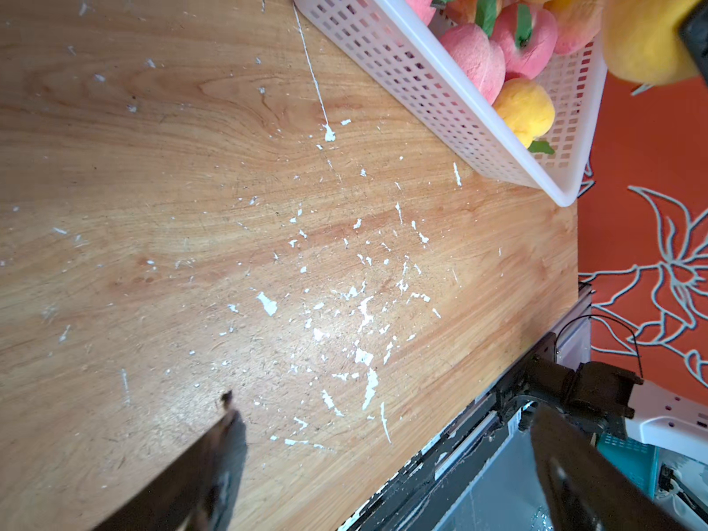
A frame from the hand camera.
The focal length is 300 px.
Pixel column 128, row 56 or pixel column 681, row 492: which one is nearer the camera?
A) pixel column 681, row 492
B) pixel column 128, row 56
B
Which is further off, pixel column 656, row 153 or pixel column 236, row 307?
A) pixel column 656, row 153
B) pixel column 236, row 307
A
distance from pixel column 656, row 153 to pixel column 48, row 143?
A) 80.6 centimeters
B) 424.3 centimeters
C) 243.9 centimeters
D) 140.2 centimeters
A
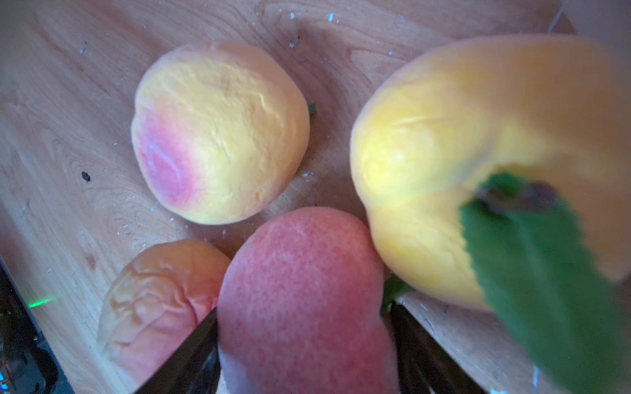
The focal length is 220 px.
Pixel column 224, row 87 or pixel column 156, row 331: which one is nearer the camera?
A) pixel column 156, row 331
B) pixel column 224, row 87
B
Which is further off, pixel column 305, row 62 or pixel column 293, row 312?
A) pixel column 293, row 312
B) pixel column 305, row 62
B
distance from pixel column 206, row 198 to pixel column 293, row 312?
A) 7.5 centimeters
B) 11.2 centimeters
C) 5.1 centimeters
C
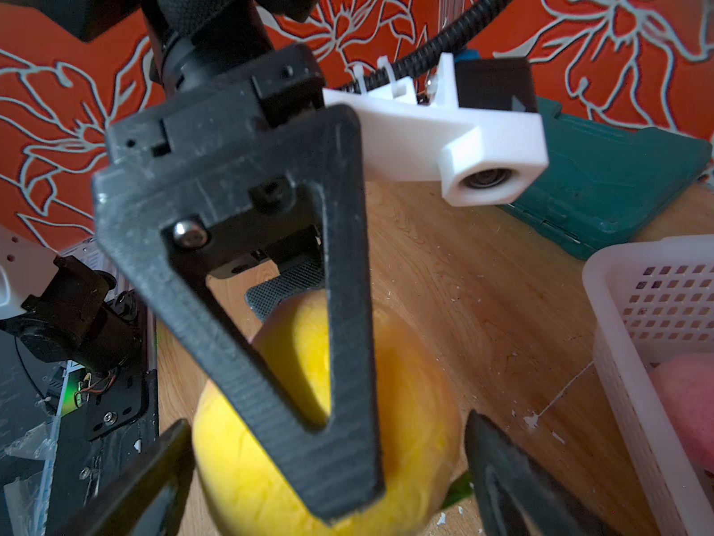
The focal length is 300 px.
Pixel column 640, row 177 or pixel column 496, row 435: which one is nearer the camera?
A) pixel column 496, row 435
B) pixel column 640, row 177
A
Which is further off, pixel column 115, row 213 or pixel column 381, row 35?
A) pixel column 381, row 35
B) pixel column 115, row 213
A
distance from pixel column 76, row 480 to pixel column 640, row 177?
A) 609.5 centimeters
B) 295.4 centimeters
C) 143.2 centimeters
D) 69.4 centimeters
D
